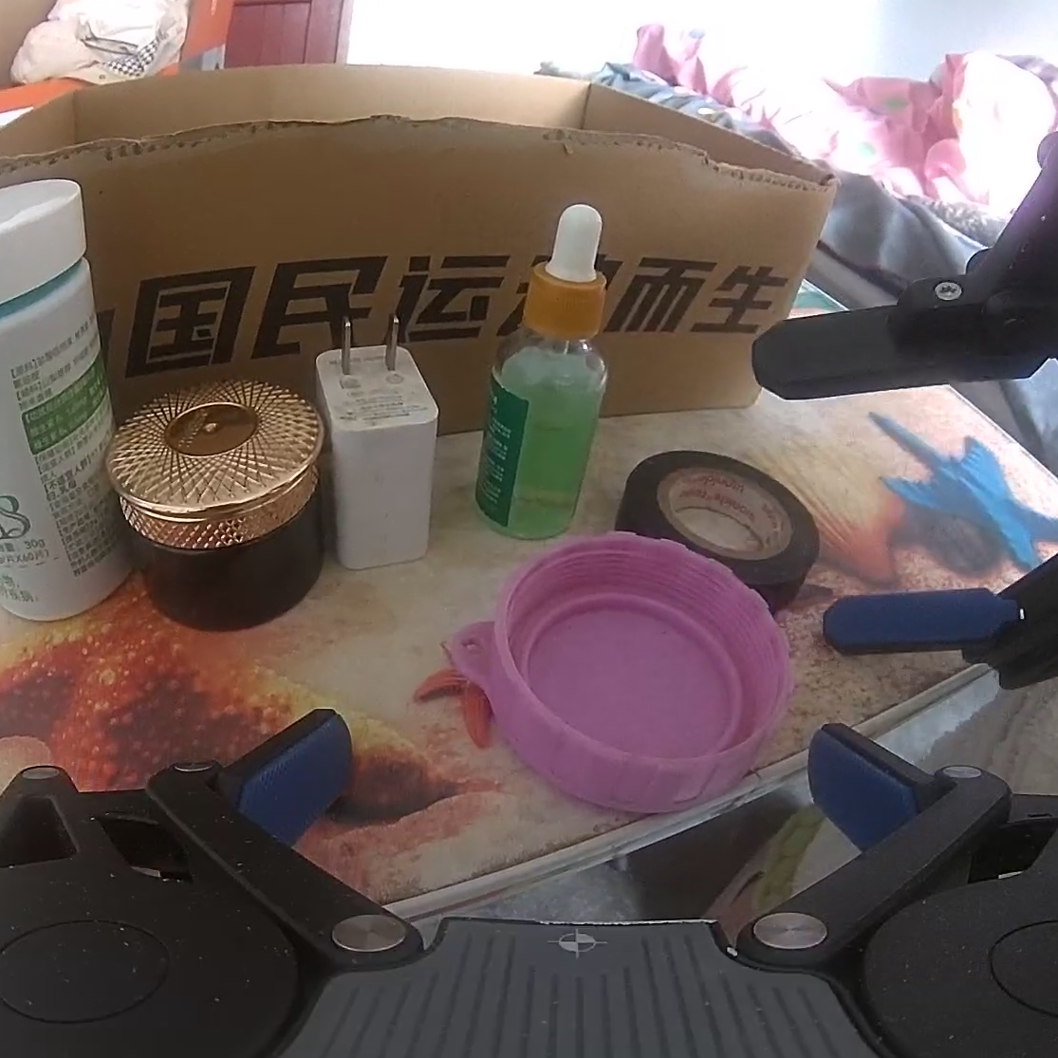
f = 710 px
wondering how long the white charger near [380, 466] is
~5.9 centimetres
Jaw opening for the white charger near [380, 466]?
~2.6 centimetres
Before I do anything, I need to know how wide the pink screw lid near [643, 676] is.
~6.8 centimetres
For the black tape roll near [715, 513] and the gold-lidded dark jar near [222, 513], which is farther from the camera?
the black tape roll
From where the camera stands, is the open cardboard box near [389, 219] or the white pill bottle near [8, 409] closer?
the white pill bottle
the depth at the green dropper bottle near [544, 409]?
~17.4 centimetres
